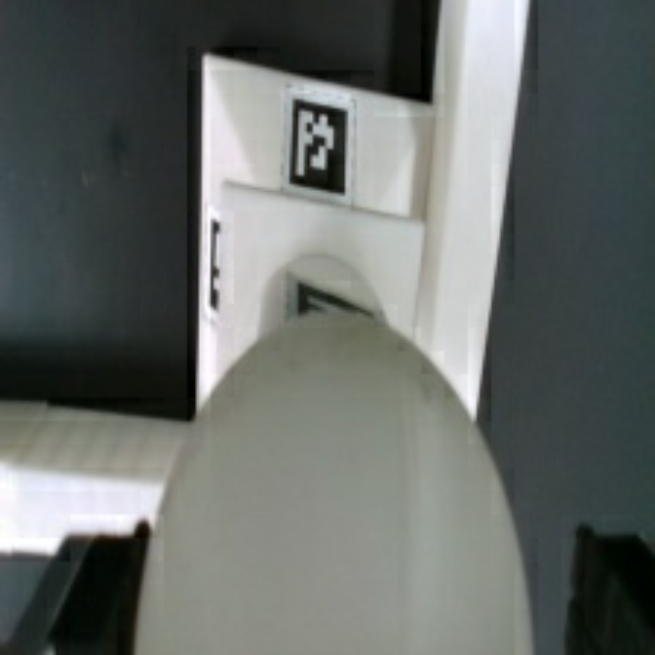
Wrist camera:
Prompt: When you look at this picture and think about how far things are from the camera, which would you say is nearer, pixel x=226, y=217 or pixel x=45, y=457?
Response: Pixel x=226, y=217 is the nearer one.

Prompt: Give me the range from the camera to pixel x=33, y=431.
Response: Looks like 18.0 centimetres.

Prompt: camera to pixel x=106, y=226 distance pls
Response: It's roughly 18.3 centimetres from the lens.

Prompt: What's the z-distance of pixel x=516, y=220 from the camera?
Response: That's 19.6 centimetres.

Prompt: Estimate how far pixel x=226, y=217 lies from pixel x=179, y=103 in the physical scene.
Response: Roughly 6.8 centimetres in a straight line.

Prompt: depth from camera for pixel x=179, y=103
Response: Close to 17.7 centimetres.

